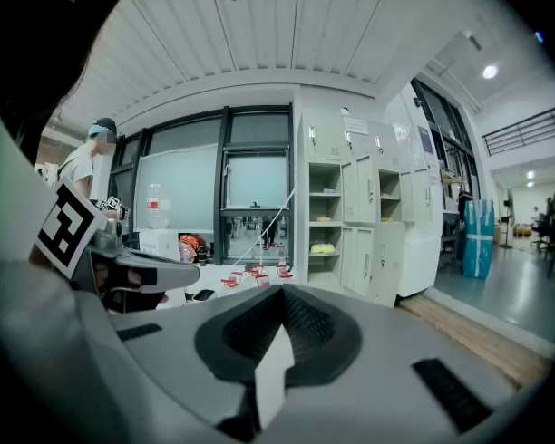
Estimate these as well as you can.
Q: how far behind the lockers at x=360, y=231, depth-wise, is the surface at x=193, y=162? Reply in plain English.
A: About 89cm further away.
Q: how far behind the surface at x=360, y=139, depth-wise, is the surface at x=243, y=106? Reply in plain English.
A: About 70cm further away.
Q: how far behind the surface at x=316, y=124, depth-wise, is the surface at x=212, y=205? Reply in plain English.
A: About 78cm further away.
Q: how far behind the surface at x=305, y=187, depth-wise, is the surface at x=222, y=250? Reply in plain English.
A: About 77cm further away.
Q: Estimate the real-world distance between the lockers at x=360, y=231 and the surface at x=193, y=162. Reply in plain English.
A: About 212cm apart.
